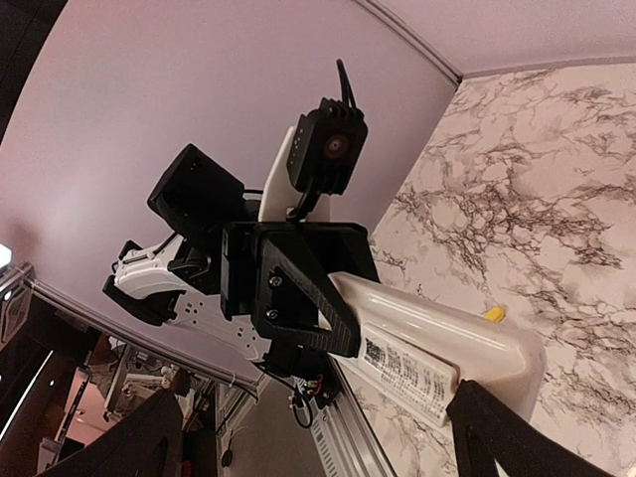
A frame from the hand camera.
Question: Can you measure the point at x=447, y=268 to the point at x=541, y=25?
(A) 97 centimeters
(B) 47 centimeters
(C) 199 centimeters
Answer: B

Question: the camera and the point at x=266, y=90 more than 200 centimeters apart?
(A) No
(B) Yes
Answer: A

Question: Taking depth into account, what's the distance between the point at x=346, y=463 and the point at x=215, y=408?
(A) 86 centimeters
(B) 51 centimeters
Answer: A

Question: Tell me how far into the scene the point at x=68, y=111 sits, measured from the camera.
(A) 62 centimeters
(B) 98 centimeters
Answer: A

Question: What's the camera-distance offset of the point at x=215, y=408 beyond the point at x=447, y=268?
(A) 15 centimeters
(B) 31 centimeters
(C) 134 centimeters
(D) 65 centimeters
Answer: D

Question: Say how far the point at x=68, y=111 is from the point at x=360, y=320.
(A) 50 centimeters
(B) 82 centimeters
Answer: B

